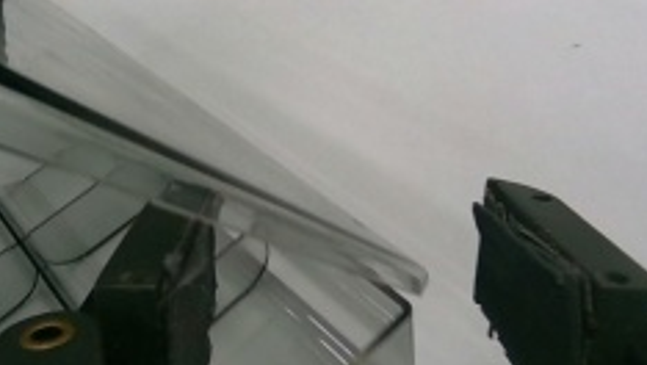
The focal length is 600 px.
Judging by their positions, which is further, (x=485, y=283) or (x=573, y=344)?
(x=485, y=283)

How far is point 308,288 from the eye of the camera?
194 mm

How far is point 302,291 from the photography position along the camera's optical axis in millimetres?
194

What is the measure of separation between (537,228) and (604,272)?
0.01m

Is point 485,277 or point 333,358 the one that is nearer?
point 485,277

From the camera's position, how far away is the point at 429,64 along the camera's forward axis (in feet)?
0.85

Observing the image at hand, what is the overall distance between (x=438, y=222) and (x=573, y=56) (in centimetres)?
9.9

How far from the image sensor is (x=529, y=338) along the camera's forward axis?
8.5 cm

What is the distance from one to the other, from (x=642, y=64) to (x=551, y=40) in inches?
1.43

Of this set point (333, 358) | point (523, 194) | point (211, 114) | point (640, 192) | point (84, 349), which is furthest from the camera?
point (211, 114)

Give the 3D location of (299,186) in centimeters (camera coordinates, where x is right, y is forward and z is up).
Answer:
(-0.9, 22.0, -0.2)

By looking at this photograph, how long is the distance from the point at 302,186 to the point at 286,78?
0.07m

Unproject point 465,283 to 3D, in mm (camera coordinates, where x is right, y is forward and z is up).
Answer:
(44, 187, -31)

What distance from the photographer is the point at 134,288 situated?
6.9 centimetres

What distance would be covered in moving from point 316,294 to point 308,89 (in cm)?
10.1

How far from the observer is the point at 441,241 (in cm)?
19.9

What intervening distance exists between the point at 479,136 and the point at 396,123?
0.106ft

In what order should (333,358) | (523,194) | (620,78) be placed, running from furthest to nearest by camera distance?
(620,78) > (333,358) > (523,194)

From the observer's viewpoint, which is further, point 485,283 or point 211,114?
point 211,114

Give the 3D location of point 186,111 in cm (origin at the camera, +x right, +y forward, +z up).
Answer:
(-6.0, 26.2, 3.1)

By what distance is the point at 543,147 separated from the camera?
21.9 cm

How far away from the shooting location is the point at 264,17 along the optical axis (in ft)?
0.99

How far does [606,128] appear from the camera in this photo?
8.66 inches
